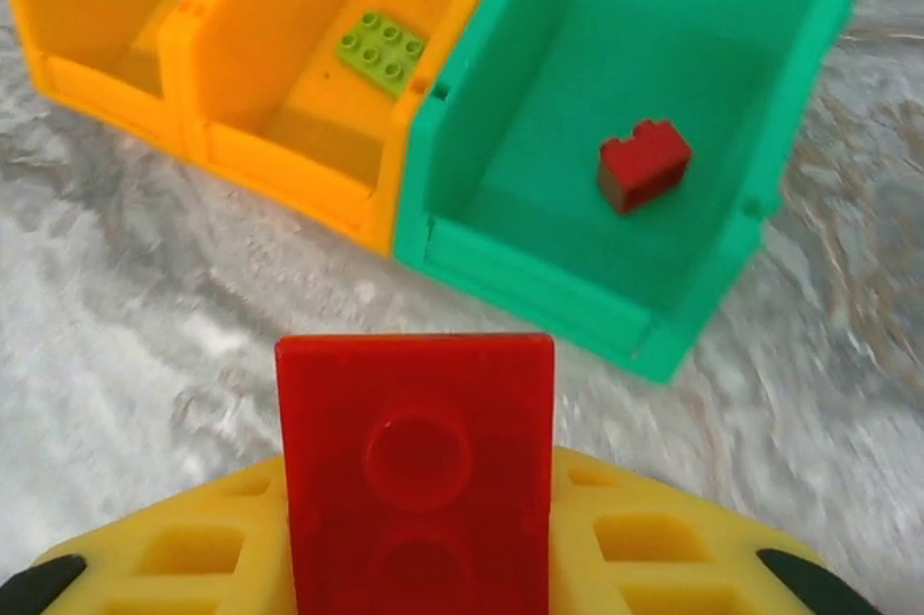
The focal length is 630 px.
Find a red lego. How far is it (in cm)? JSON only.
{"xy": [417, 437], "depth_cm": 7.0}
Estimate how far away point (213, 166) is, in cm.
30.4
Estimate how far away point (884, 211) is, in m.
0.26
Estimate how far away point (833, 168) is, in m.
0.27
